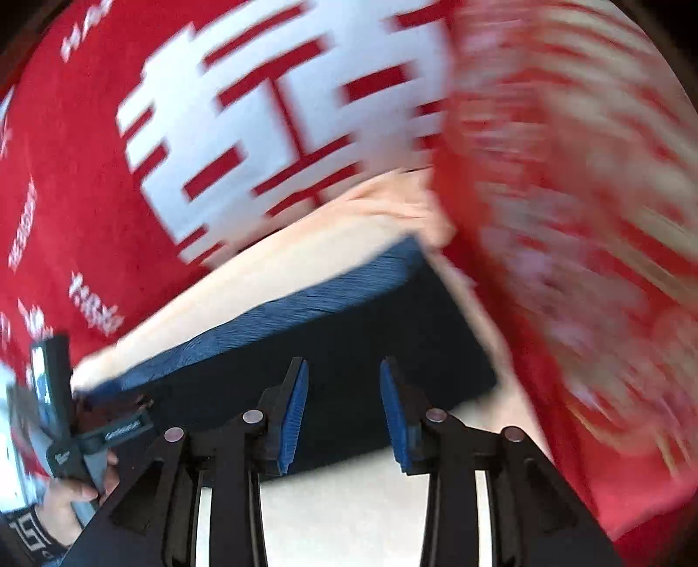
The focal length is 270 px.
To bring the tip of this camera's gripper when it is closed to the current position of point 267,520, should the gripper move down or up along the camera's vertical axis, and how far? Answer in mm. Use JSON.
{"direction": "down", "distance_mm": 209}

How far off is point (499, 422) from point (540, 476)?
0.17 m

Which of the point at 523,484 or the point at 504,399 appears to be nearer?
the point at 523,484

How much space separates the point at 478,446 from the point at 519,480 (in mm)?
19

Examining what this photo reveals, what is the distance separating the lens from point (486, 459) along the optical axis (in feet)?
0.20

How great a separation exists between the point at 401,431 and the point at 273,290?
26.2cm

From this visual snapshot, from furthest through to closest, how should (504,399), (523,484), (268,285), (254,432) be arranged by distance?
(268,285) > (504,399) > (254,432) > (523,484)

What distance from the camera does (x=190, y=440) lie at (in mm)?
68

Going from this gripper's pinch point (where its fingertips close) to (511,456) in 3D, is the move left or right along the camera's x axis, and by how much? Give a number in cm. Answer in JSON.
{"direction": "right", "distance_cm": 4.7}

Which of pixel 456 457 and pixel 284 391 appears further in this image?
pixel 284 391

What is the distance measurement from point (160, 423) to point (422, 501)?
303mm

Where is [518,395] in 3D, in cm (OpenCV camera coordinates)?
(15.5, 8.7, 18.8)

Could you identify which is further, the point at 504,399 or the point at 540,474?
the point at 504,399

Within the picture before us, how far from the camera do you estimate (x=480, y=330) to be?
0.22 metres

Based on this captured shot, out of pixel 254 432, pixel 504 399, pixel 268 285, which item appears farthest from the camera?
pixel 268 285

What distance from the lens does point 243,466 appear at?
56mm

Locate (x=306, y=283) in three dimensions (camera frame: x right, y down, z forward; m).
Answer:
(-0.043, -0.015, 0.303)

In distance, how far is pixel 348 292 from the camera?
281 millimetres

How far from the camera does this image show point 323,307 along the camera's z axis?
11.15 inches

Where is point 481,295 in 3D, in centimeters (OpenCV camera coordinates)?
(13.5, -0.1, 23.8)

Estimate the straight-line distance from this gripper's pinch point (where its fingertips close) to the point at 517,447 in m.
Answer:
0.09

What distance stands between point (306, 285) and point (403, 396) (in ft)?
0.74

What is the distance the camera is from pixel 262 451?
0.07 metres

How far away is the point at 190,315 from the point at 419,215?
0.33 metres

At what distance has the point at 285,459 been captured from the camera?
0.228ft

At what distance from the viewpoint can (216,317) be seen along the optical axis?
12.68 inches

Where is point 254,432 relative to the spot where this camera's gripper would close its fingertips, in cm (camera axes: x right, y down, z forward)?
(-2.8, 0.5, -5.8)
